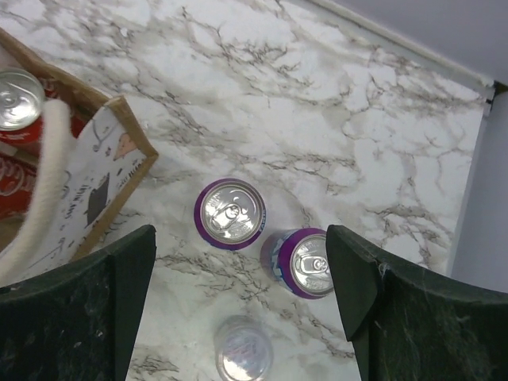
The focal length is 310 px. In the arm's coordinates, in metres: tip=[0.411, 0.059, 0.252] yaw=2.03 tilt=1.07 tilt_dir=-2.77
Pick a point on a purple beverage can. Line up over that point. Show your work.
Purple beverage can: at (230, 210)
Where the gripper would land: (221, 239)
Error right in the picture ≈ 0.007 m
Error up in the picture ≈ 0.024 m
Picture right, in the arm's axes = (cos(yaw), sin(yaw)) = (cos(2.03), sin(2.03)) = (-0.443, 0.896)
Picture up, in the arm's axes = (-sin(yaw), cos(yaw)) = (-0.896, -0.443)
Move = error right · picture right + error up · picture up = 0.007 · (-0.443, 0.896) + 0.024 · (-0.896, -0.443) = (-0.025, -0.004) m
New position = tip + move = (0.411, 0.059) + (-0.025, -0.004) = (0.386, 0.055) m
Length of the move = √((-0.025)² + (-0.004)²) = 0.025 m
Already lined up (within 0.02 m)? 0.025 ≥ 0.02, so no
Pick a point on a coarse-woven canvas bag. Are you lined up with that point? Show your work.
Coarse-woven canvas bag: at (112, 155)
Where the gripper would land: (221, 239)
Error right in the picture ≈ -0.097 m
Error up in the picture ≈ 0.075 m
Picture right, in the arm's axes = (cos(yaw), sin(yaw)) = (cos(2.03), sin(2.03)) = (-0.443, 0.896)
Picture up, in the arm's axes = (-sin(yaw), cos(yaw)) = (-0.896, -0.443)
Move = error right · picture right + error up · picture up = -0.097 · (-0.443, 0.896) + 0.075 · (-0.896, -0.443) = (-0.024, -0.120) m
New position = tip + move = (0.411, 0.059) + (-0.024, -0.120) = (0.387, -0.061) m
Length of the move = √((-0.024)² + (-0.120)²) = 0.122 m
Lined up (within 0.02 m)? 0.122 ≥ 0.02, so no
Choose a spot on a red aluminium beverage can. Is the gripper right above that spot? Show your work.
Red aluminium beverage can: at (17, 174)
Where the gripper would land: (221, 239)
Error right in the picture ≈ -0.185 m
Error up in the picture ≈ 0.059 m
Picture right, in the arm's axes = (cos(yaw), sin(yaw)) = (cos(2.03), sin(2.03)) = (-0.443, 0.896)
Picture up, in the arm's axes = (-sin(yaw), cos(yaw)) = (-0.896, -0.443)
Move = error right · picture right + error up · picture up = -0.185 · (-0.443, 0.896) + 0.059 · (-0.896, -0.443) = (0.029, -0.192) m
New position = tip + move = (0.411, 0.059) + (0.029, -0.192) = (0.440, -0.133) m
Length of the move = √(0.029² + (-0.192)²) = 0.194 m
Lined up (within 0.02 m)? 0.194 ≥ 0.02, so no
